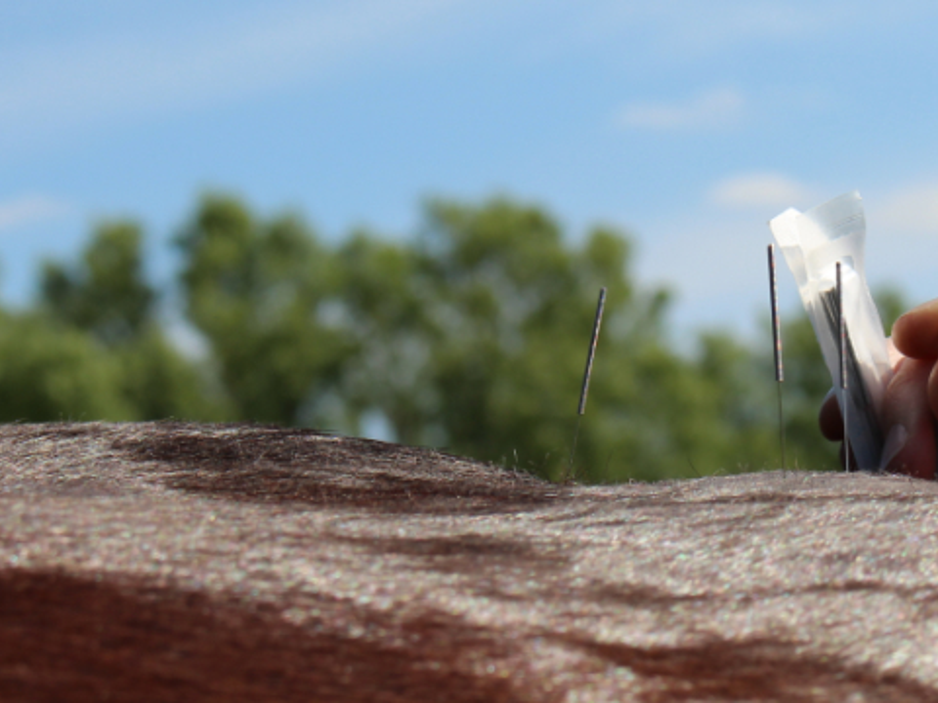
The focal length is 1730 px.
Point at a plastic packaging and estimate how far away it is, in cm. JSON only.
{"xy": [845, 291], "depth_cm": 44.0}
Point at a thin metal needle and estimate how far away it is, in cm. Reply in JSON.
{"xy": [776, 362], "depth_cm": 45.9}
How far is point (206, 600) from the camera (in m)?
0.23
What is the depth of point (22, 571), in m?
0.24
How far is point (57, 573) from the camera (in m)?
0.24
